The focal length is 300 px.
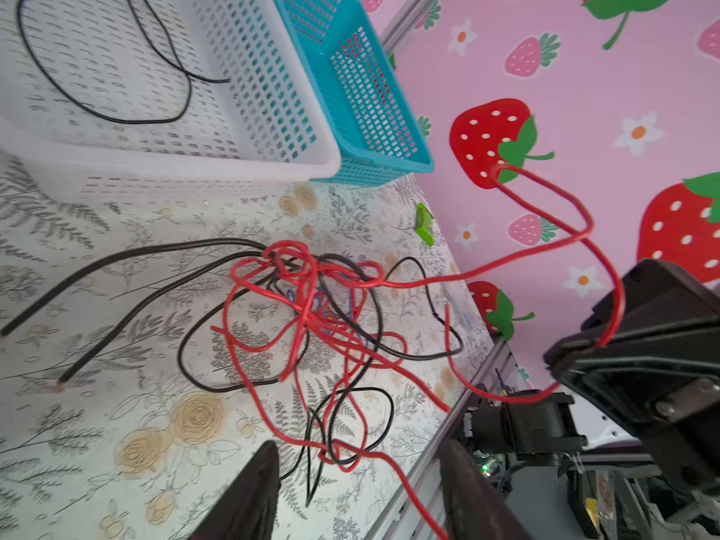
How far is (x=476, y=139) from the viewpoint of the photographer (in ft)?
2.201

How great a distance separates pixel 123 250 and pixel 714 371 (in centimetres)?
37.0

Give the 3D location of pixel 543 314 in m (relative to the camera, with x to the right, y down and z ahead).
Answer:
(0.401, 0.092, 0.651)

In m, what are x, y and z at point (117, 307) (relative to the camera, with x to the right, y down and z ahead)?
(-0.183, 0.026, 0.230)

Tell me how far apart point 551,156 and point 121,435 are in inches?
28.78

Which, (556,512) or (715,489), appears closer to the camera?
(715,489)

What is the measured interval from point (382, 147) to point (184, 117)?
33.4 cm

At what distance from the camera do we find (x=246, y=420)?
26.0 centimetres

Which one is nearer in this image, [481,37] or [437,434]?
[437,434]

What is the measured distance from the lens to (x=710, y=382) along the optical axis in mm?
133

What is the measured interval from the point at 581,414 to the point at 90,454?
50.4 cm

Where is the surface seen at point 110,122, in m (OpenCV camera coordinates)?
(-0.219, -0.121, 0.274)

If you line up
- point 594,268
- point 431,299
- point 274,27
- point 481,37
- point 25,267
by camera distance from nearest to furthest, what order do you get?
point 25,267, point 274,27, point 431,299, point 594,268, point 481,37

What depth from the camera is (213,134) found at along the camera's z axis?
34.7cm

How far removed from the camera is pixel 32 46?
254 millimetres

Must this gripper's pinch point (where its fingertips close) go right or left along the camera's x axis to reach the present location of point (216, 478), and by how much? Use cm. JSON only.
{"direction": "left", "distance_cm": 11.2}

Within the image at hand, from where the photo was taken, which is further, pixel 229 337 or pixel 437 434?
pixel 437 434

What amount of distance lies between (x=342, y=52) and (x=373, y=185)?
0.260 m

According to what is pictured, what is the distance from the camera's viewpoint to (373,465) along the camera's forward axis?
0.329 m

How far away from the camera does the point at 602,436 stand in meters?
0.369

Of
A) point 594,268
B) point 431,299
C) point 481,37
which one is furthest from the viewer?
point 481,37

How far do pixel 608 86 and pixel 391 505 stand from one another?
2.283 ft

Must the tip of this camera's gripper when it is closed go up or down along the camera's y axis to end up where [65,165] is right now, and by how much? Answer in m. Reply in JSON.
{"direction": "up", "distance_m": 0.103}

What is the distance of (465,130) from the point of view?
0.683 meters

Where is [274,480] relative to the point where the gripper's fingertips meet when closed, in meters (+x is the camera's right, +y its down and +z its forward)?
(-0.026, 0.003, -0.009)

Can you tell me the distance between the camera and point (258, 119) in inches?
14.46

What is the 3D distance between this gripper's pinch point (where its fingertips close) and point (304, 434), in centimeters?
22.6
